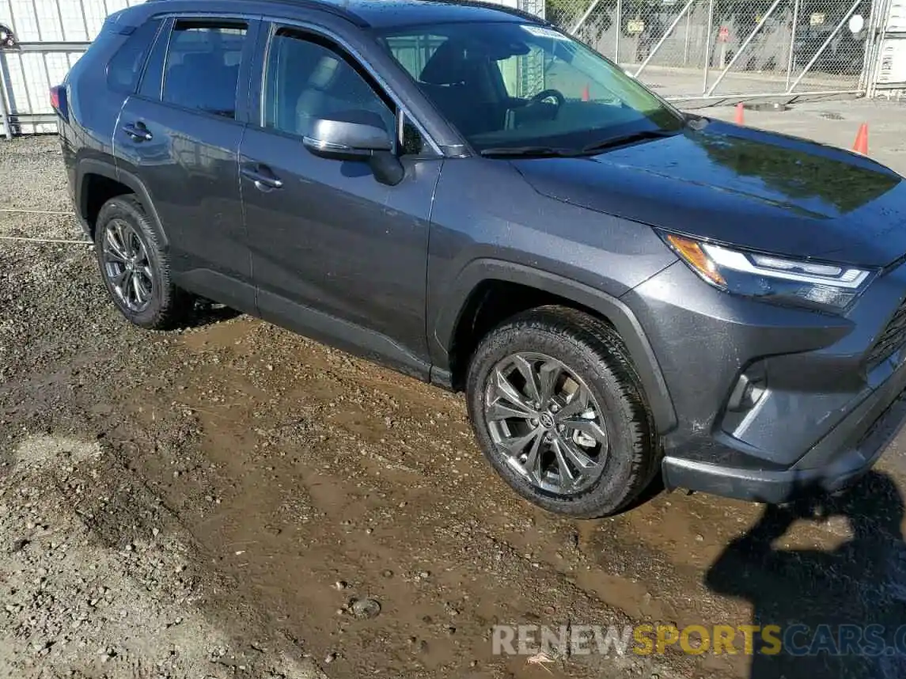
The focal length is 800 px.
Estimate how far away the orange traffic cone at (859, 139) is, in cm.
851.6
